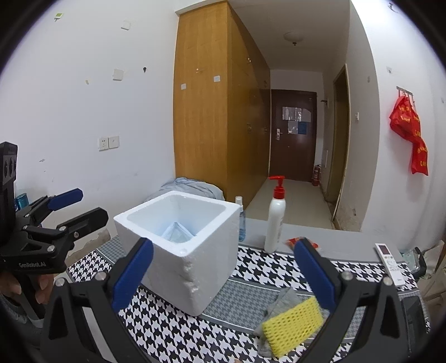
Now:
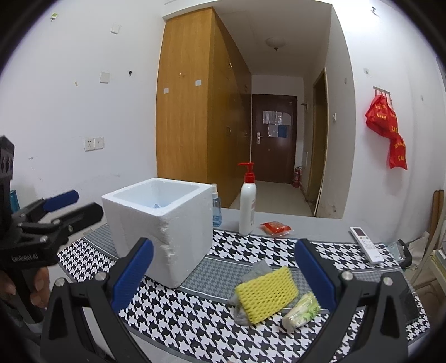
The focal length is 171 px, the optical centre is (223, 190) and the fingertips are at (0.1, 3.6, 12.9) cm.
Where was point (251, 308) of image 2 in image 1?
[276, 343]
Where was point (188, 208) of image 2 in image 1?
[215, 238]
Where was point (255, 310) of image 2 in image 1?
[280, 344]
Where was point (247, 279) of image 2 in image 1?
[274, 310]
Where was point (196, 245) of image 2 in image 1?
[221, 271]
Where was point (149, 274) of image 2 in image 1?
[168, 299]
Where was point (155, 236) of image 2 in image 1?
[177, 274]
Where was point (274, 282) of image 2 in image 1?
[301, 315]
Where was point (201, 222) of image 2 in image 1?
[227, 247]
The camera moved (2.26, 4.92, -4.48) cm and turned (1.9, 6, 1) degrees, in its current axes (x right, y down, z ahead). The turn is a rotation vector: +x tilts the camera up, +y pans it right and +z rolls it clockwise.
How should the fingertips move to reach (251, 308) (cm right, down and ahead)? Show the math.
Same point in image 1: (276, 343)
Lens distortion: too large to triangulate
Estimated depth ≈ 20.4 cm
Right of the camera ≈ 4.1 cm
Down from the camera ≈ 17.2 cm
From the fingertips = (right, down, depth) - fingertips = (4.1, 17.2, 20.4) - (0.1, 3.6, 12.9) = (4.0, 13.6, 7.5) cm
Between the fingers? no
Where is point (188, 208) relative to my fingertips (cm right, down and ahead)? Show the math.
Same point in image 1: (215, 238)
Lens distortion: small
With the camera's turn undone = (215, 238) rotated by (-1.9, -6, -1) degrees = (198, 245)
Parallax in y = 245 - 208 = 37 px
Pixels from centre = 245 - 190 = 55 px
Depth = (focal length × move down - pixels from centre × move ahead) / parallax = (171 × 4.92 - 55 × (-4.48)) / 37 = (841.32 - (-246.4)) / 37 = 1087.72 / 37 = 29.4 cm
Right of the camera ≈ -6.1 cm
Down from the camera ≈ 3.3 cm
From the fingertips = (right, down, depth) - fingertips = (-6.1, 3.3, 29.4) - (0.1, 3.6, 12.9) = (-6.2, -0.3, 16.5) cm
Between the fingers? no
